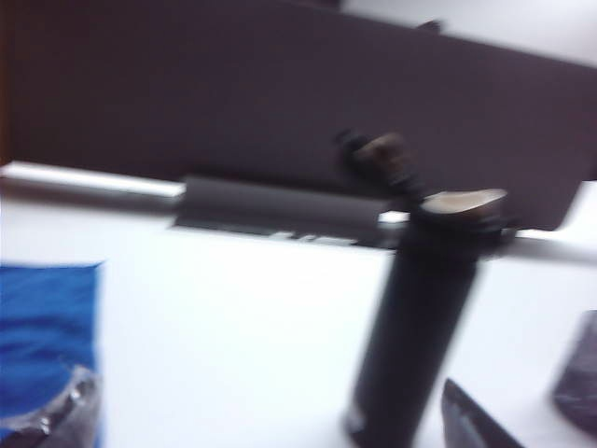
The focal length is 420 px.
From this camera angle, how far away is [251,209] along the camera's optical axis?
0.74 metres

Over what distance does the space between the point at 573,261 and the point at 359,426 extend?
2.256 ft

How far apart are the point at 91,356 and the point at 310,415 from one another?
0.645 ft

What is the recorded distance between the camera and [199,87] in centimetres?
68.2

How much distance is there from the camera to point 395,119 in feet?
2.42

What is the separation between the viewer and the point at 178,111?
0.69 m

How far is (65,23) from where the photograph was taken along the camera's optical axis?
62.7 cm

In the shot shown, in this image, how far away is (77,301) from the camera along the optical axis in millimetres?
435

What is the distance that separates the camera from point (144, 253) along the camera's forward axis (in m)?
0.56

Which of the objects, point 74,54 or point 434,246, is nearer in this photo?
point 434,246

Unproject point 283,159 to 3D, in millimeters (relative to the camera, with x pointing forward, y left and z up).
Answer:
(746, 41, 116)

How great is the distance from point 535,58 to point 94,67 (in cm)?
71.9

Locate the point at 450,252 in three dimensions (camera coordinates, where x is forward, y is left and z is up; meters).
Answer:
(0.268, -0.091, -0.017)

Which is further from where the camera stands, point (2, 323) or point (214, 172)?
point (214, 172)

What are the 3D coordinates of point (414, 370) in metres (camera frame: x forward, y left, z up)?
(0.298, -0.076, -0.102)

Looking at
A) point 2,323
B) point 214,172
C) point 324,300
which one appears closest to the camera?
point 2,323

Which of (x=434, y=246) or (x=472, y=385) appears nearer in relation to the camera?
(x=434, y=246)

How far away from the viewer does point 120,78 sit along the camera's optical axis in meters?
0.67

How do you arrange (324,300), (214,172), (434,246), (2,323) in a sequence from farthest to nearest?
(214,172) > (324,300) > (2,323) > (434,246)

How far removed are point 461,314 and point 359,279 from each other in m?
0.31

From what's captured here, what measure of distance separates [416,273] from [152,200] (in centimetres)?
55.9

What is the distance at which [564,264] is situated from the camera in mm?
800

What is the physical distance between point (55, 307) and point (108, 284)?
0.225 feet
